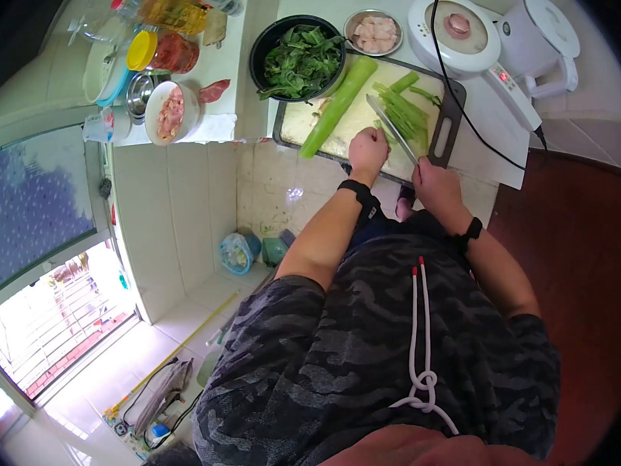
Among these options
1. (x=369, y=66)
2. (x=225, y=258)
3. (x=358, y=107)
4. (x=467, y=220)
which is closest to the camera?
(x=467, y=220)

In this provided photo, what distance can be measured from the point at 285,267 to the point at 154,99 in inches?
19.42

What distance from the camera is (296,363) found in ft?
0.670

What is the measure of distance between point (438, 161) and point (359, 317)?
1.374ft

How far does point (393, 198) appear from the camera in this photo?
3.944 ft

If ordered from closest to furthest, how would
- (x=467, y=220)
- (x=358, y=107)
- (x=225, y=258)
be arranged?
(x=467, y=220) < (x=358, y=107) < (x=225, y=258)

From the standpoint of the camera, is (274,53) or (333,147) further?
(333,147)

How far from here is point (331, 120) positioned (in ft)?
1.598

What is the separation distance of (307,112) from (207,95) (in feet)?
0.779

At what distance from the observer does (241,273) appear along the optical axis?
1505mm

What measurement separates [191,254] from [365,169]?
111.6cm

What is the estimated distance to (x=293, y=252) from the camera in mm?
350

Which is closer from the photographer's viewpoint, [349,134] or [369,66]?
[369,66]

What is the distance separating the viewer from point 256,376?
0.615 ft

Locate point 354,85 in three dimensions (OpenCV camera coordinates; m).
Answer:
(0.096, -0.314, 0.431)

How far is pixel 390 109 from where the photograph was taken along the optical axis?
450 millimetres

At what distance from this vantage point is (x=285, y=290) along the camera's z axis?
0.295m

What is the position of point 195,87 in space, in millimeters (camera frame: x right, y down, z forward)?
(-263, -342, 432)

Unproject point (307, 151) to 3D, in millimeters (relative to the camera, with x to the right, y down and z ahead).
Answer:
(-6, -187, 525)

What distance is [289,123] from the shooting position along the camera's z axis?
1.794 feet

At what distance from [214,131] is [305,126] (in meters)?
0.217

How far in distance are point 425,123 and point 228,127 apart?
16.96 inches
